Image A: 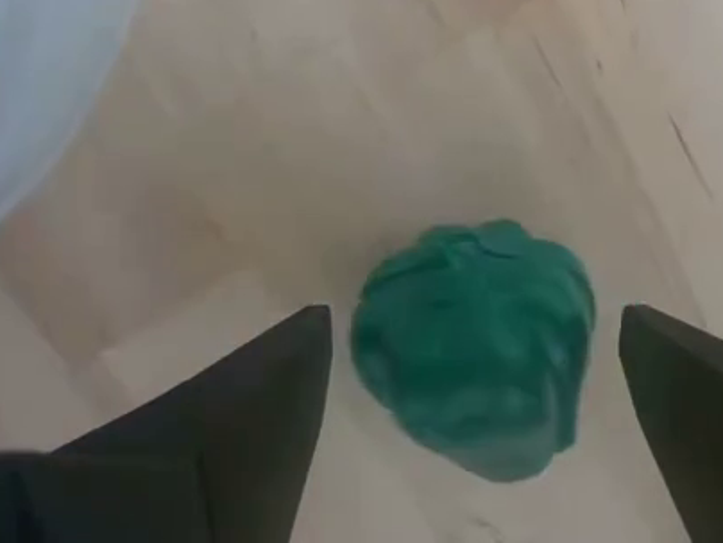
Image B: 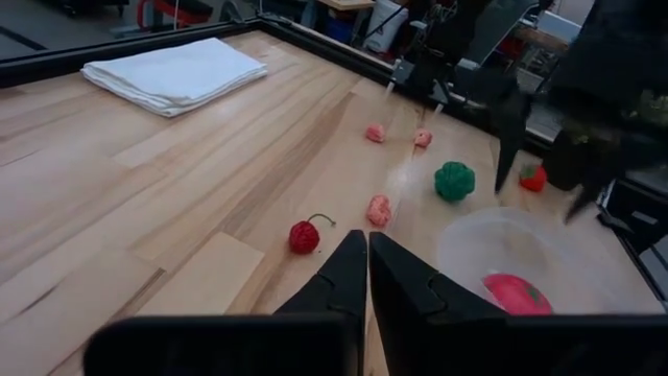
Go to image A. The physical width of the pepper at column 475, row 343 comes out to 44 millimetres.
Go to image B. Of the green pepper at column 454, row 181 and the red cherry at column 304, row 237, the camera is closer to the red cherry.
